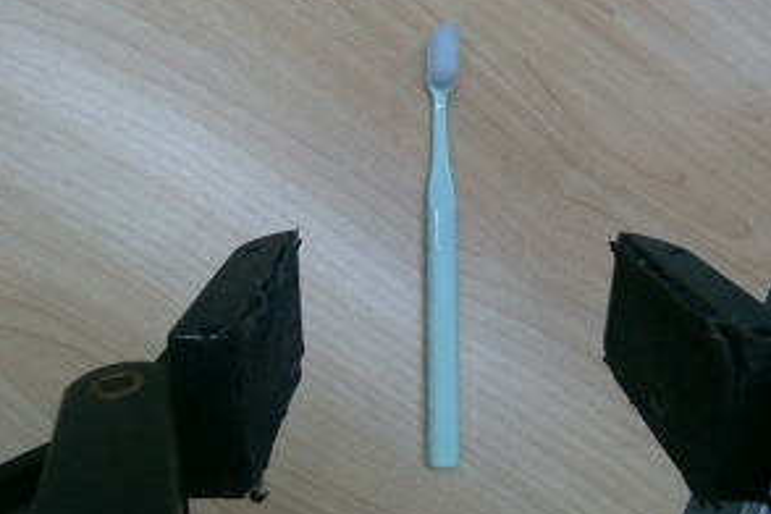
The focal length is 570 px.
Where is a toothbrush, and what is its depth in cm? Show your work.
Position in the image: (441, 378)
Edges: (443, 24), (443, 468)
Size in the image = 468 - 24 = 444 px
True size ≈ 18.6 cm
Depth = focal length × true size / size in the image = 570 × 18.6 / 444 = 23.9 cm
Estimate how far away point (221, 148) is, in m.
0.229
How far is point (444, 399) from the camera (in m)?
0.221
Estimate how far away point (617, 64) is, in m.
0.288
